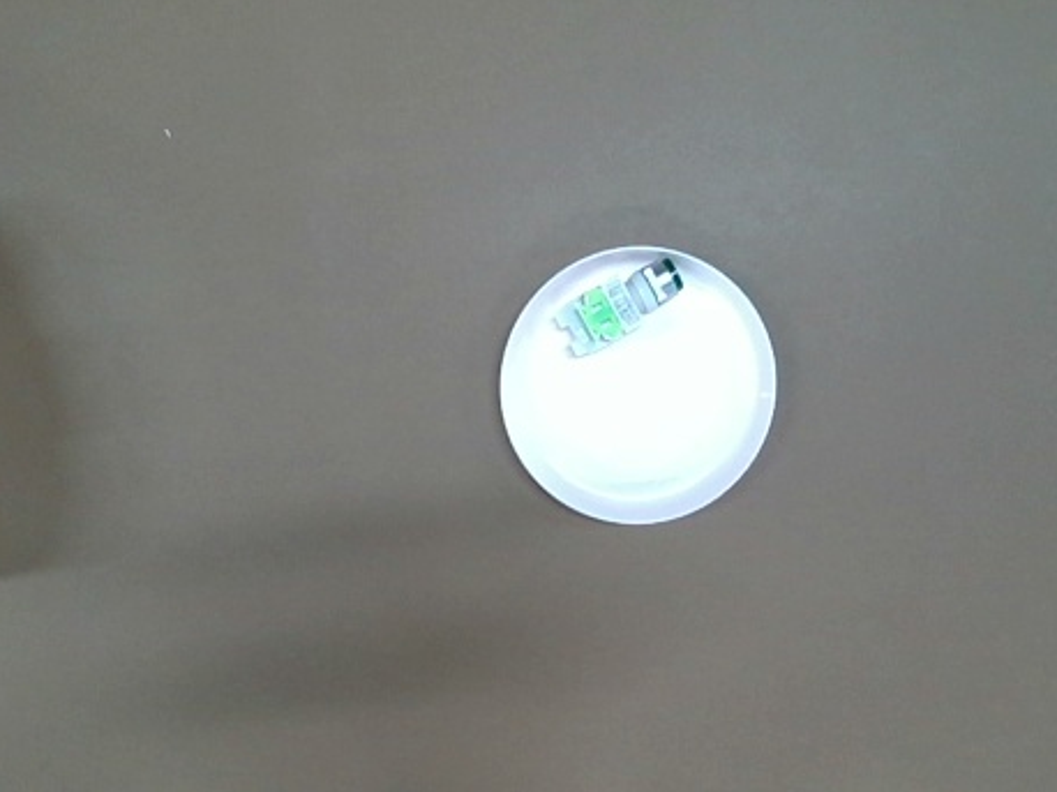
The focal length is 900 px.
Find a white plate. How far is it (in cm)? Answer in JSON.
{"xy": [640, 398], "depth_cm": 61.3}
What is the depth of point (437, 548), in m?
0.633
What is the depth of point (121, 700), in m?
0.651
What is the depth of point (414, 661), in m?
0.646
